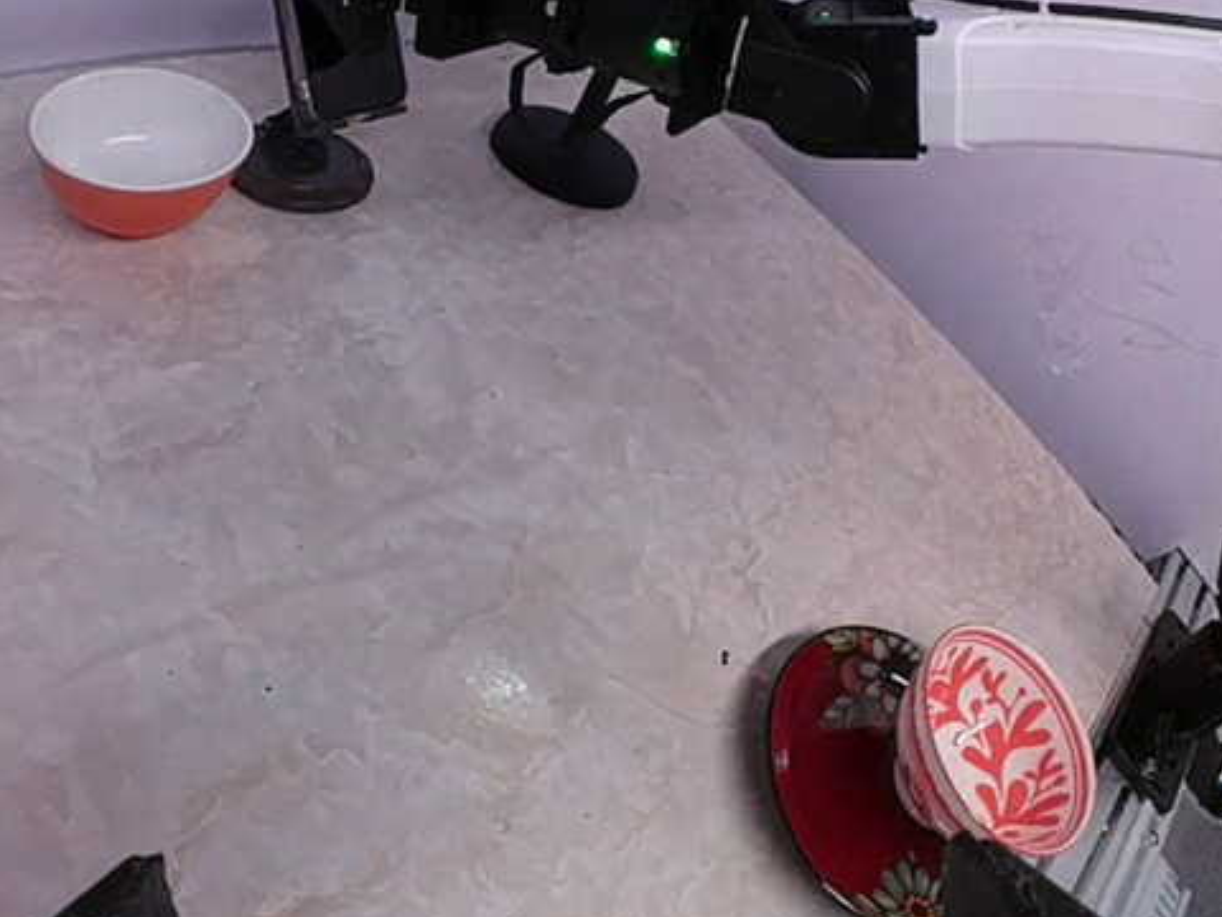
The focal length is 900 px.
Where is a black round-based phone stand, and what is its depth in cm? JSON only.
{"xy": [566, 164], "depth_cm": 61.0}
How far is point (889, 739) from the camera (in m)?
0.402
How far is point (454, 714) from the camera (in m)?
0.336
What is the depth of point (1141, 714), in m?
0.485
